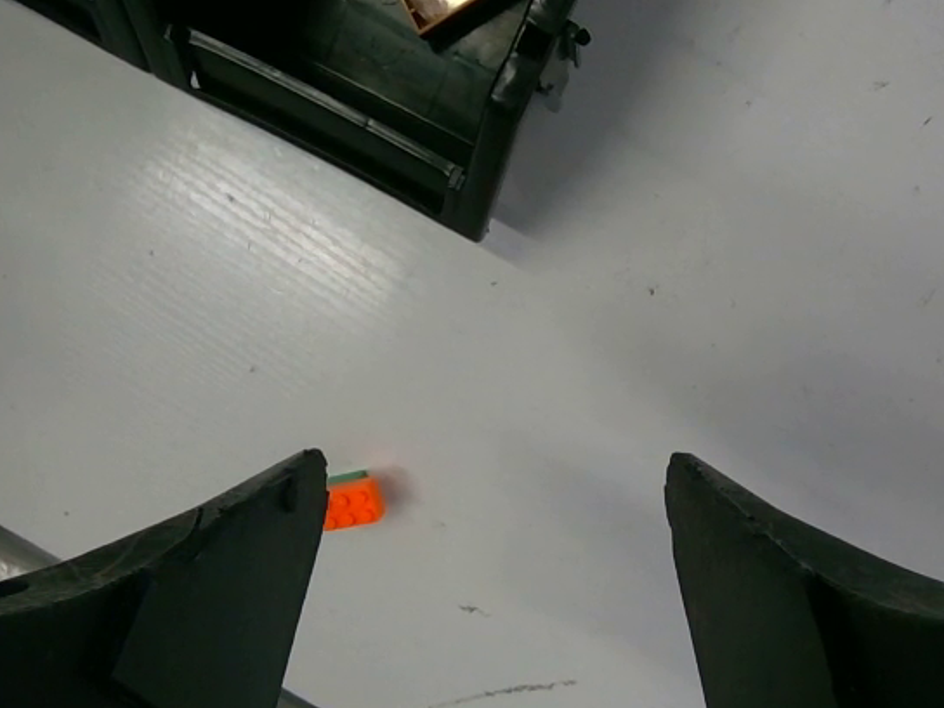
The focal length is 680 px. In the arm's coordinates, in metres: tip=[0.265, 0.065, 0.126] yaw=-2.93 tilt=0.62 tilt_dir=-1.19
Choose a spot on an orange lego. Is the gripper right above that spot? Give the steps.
Orange lego: at (351, 505)
Where the gripper would land: (542, 350)
Offset right in the picture ~ -0.074 m
Offset up in the picture ~ -0.061 m
Picture right, in the arm's axes = (cos(yaw), sin(yaw)) = (cos(-2.93), sin(-2.93)) = (-0.978, -0.210)
Picture up, in the arm's axes = (-sin(yaw), cos(yaw)) = (0.210, -0.978)
Move = offset right * picture right + offset up * picture up = -0.074 * (-0.978, -0.210) + (-0.061) * (0.210, -0.978) = (0.060, 0.075) m
New position = tip + move = (0.265, 0.065) + (0.060, 0.075) = (0.325, 0.140) m
Length of the move = sqrt(0.060**2 + 0.075**2) = 0.096 m
Lined up (within 0.02 m)? 0.096 >= 0.02, so no
